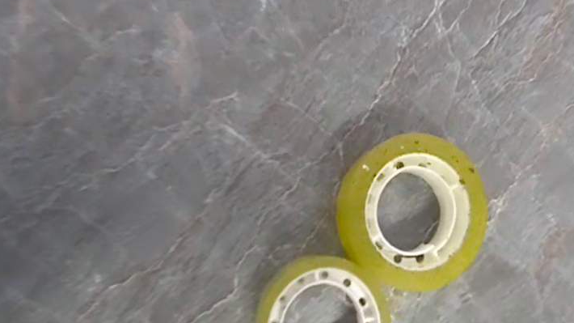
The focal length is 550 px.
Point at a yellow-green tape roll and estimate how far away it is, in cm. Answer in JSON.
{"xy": [424, 158], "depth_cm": 17.8}
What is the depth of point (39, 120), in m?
0.168
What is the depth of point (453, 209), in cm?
18.1
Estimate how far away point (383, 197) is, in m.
0.190
